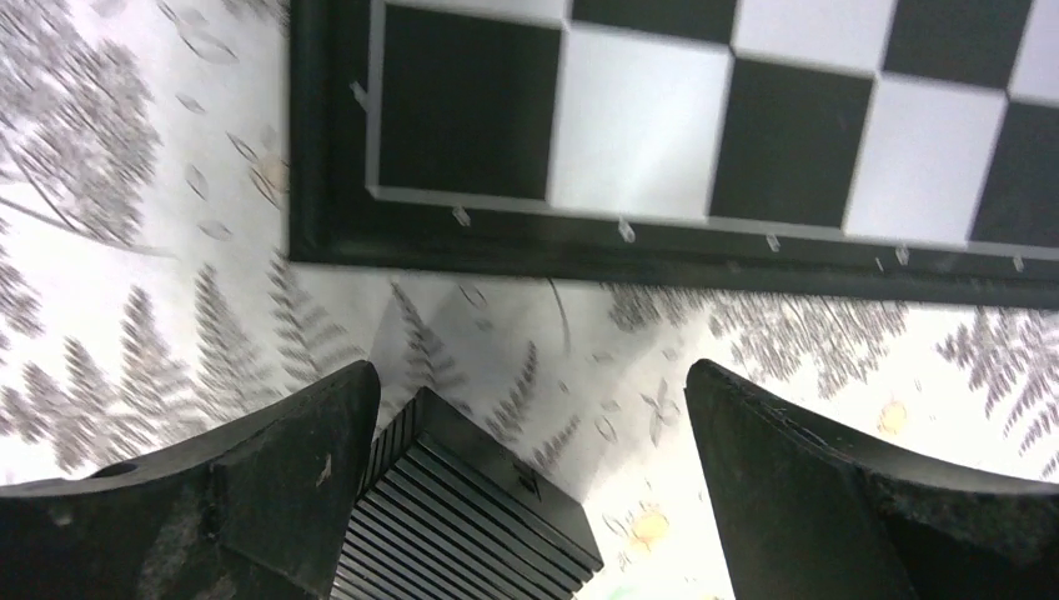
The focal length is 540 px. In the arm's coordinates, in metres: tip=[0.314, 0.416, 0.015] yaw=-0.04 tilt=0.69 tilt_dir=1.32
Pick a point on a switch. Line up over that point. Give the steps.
Switch: at (470, 519)
Going straight down, the gripper lands at: (526, 361)
Gap right in the image ≈ -0.019 m
Gap up in the image ≈ -0.032 m
Image right, in the arm's axes = (cos(yaw), sin(yaw)) = (cos(-0.04), sin(-0.04)) = (0.999, -0.040)
Image up, in the arm's axes = (-sin(yaw), cos(yaw)) = (0.040, 0.999)
Move = gap right * image right + gap up * image up = -0.019 * (0.999, -0.040) + (-0.032) * (0.040, 0.999) = (-0.020, -0.031) m
Target = tip + move = (0.314, 0.416) + (-0.020, -0.031) = (0.294, 0.385) m
Distance to move = sqrt((-0.020)^2 + (-0.031)^2) = 0.037 m
Lined up to begin with (within 0.02 m)? 0.037 >= 0.02, so no
